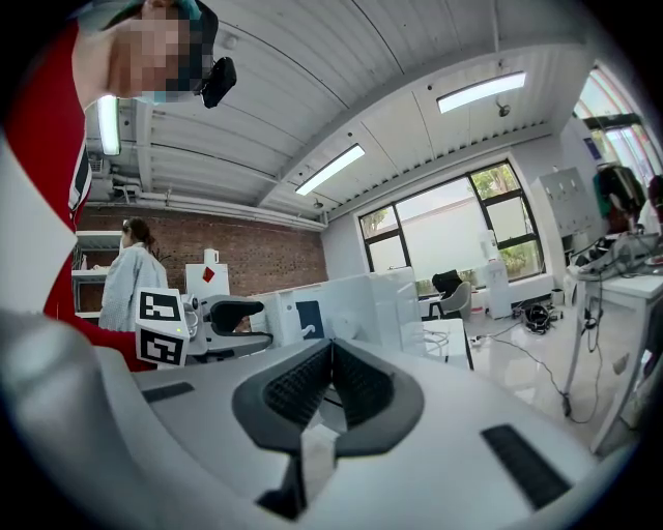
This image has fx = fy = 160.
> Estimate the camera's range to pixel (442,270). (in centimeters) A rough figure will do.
The camera is separated from pixel (442,270) by 269cm.
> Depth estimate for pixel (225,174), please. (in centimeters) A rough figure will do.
Relative to the camera, pixel (225,174) sits at a depth of 191cm.
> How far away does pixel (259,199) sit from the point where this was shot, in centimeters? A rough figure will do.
The distance between the lens and pixel (259,199) is 266cm.
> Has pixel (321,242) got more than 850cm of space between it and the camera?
No
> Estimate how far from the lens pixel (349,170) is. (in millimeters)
From the lens, pixel (349,170) is about 2513mm away.
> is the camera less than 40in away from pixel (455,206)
No
